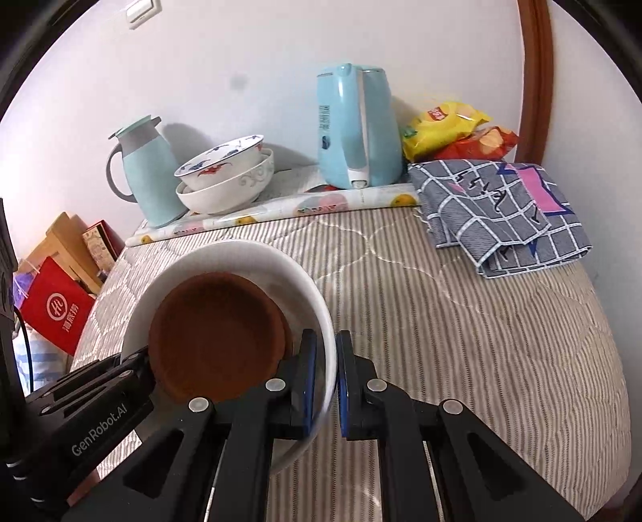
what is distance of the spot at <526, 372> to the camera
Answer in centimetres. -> 17.2 cm.
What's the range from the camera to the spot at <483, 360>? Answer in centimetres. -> 19.5 cm.
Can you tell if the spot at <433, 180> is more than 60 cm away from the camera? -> No.
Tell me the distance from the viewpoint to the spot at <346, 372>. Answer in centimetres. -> 8.5 cm.
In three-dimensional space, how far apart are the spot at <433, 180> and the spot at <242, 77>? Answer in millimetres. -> 410 mm.
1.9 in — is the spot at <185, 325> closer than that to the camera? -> No.
